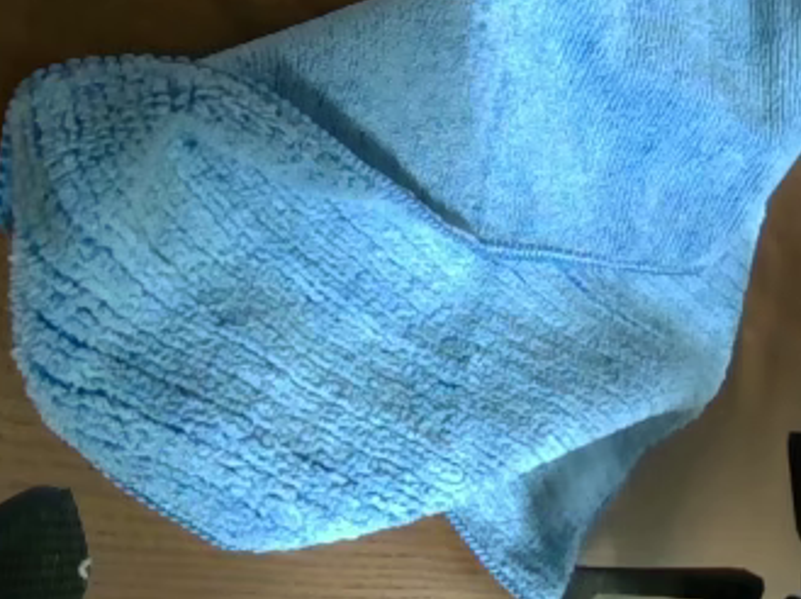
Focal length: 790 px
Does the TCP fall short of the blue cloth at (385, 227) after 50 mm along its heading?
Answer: yep
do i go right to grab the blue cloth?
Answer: nope
